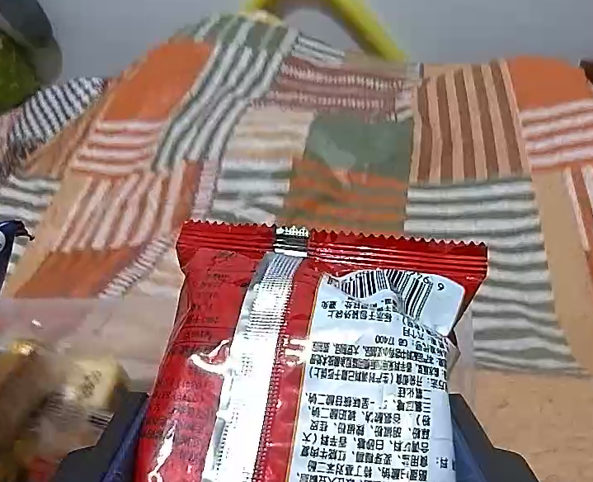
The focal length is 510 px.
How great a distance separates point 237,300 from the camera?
0.124 meters

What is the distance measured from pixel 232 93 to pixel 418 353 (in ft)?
1.933

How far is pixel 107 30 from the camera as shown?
1525mm

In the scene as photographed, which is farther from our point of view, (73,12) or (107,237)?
(73,12)

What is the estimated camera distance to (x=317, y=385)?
105mm

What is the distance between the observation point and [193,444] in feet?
0.319

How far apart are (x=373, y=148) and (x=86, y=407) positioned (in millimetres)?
397

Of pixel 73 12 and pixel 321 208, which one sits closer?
pixel 321 208

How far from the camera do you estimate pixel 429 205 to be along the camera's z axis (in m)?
0.469

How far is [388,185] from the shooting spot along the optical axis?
497 millimetres

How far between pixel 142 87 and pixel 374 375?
66.6 centimetres

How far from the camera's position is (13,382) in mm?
204

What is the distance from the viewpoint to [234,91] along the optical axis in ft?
2.131

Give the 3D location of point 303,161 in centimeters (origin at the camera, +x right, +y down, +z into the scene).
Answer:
(0.7, -8.0, 51.0)

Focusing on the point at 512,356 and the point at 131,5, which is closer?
the point at 512,356

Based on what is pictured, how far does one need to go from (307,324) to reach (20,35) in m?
1.774

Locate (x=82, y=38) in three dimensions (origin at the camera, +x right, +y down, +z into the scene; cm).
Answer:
(-72.9, -70.8, 154.7)

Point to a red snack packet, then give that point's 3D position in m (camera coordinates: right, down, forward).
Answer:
(313, 441), at (0.004, 0.040, 0.097)
